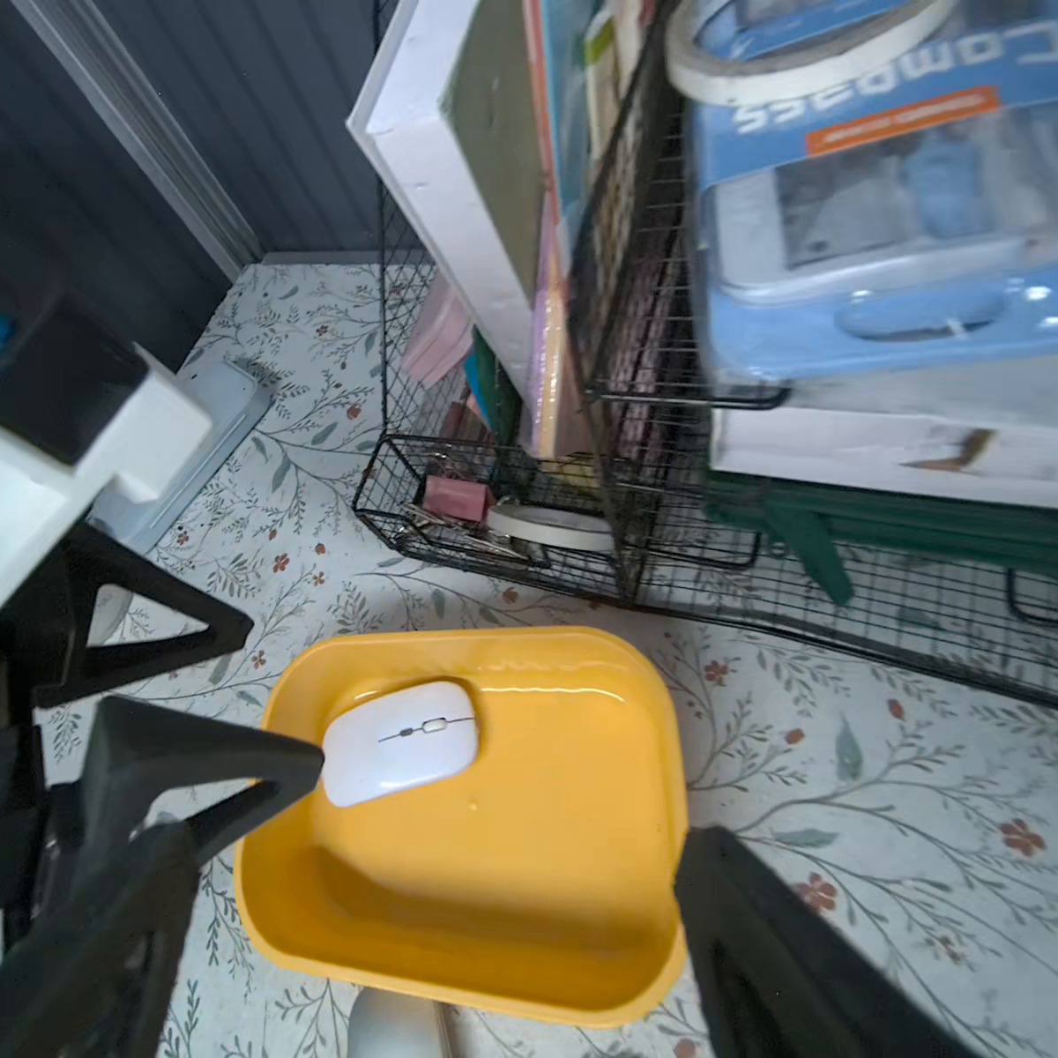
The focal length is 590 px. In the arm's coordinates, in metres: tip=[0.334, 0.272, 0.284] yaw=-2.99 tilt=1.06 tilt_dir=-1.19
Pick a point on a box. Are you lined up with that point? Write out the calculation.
Box: at (489, 869)
Spot straight below the gripper: (640, 896)
Gap right in the picture ~ -0.083 m
Gap up in the picture ~ 0.013 m
Picture right, in the arm's axes = (cos(yaw), sin(yaw)) = (cos(-2.99), sin(-2.99)) = (-0.989, -0.151)
Picture up, in the arm's axes = (-sin(yaw), cos(yaw)) = (0.151, -0.989)
Move = gap right * picture right + gap up * picture up = -0.083 * (-0.989, -0.151) + 0.013 * (0.151, -0.989) = (0.084, 0.000) m
Goal = tip + move = (0.334, 0.272) + (0.084, 0.000) = (0.418, 0.272) m
Distance to move = sqrt(0.084**2 + 0.000**2) = 0.084 m
Lined up (within 0.02 m)? 0.084 >= 0.02, so no
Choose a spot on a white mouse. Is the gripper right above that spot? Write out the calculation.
White mouse: at (403, 736)
Spot straight below the gripper: (640, 896)
Gap right in the picture ~ -0.129 m
Gap up in the picture ~ 0.080 m
Picture right, in the arm's axes = (cos(yaw), sin(yaw)) = (cos(-2.99), sin(-2.99)) = (-0.989, -0.151)
Picture up, in the arm's axes = (-sin(yaw), cos(yaw)) = (0.151, -0.989)
Move = gap right * picture right + gap up * picture up = -0.129 * (-0.989, -0.151) + 0.080 * (0.151, -0.989) = (0.140, -0.060) m
Goal = tip + move = (0.334, 0.272) + (0.140, -0.060) = (0.474, 0.212) m
Distance to move = sqrt(0.140**2 + (-0.060)**2) = 0.152 m
Lined up (within 0.02 m)? 0.152 >= 0.02, so no
